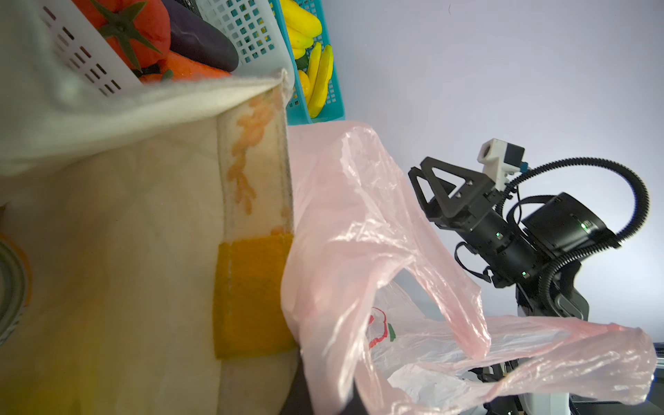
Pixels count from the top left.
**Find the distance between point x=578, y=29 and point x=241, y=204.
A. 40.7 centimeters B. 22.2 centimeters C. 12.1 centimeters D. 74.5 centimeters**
D

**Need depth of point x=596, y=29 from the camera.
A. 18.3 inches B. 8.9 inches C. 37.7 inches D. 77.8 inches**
A

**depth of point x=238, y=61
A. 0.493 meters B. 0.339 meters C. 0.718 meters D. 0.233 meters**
B

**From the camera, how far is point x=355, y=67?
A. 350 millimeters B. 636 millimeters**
B

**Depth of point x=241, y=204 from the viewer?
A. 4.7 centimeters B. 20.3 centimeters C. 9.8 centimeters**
C

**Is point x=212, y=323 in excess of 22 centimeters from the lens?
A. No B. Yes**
A

